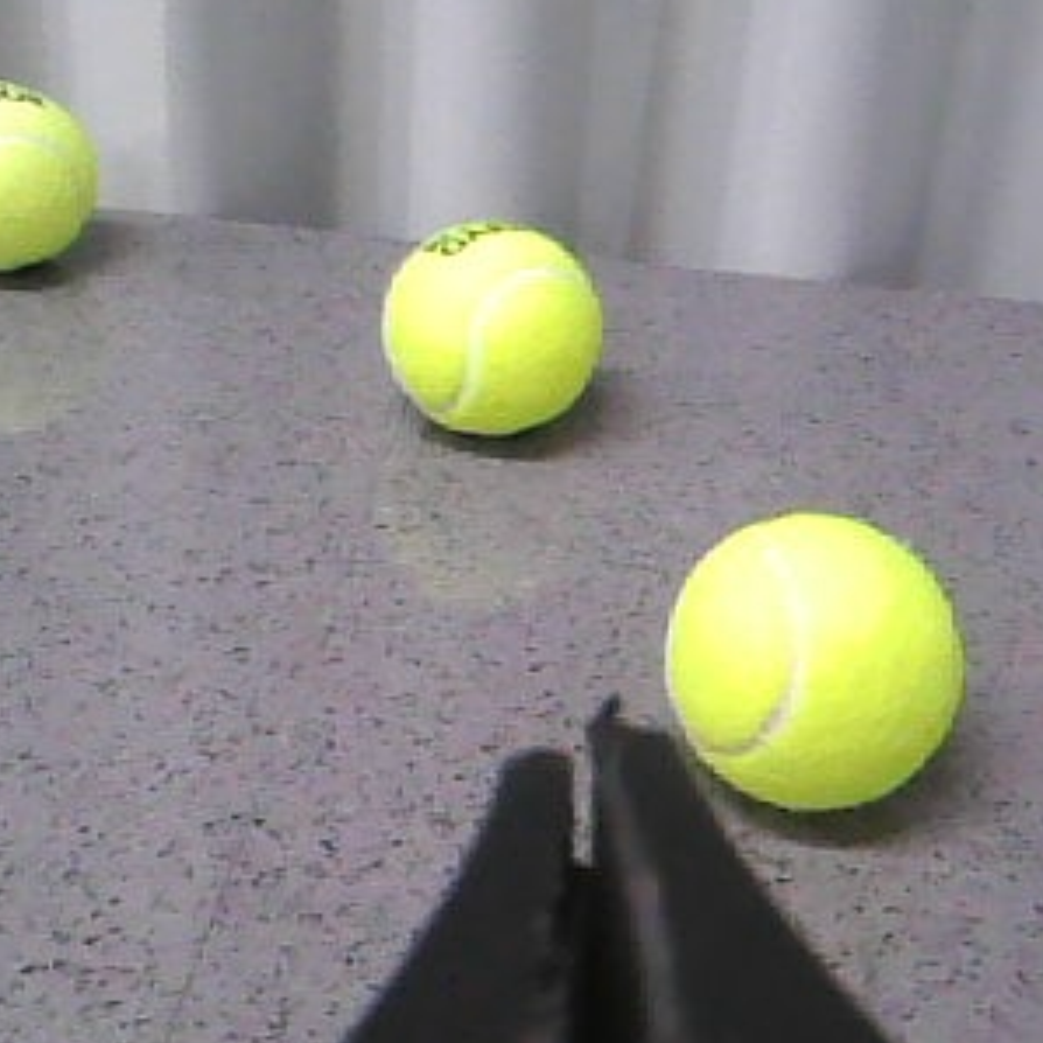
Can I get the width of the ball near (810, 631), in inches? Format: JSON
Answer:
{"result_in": 2.5}
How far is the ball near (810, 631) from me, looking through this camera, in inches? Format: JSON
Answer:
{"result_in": 14.6}
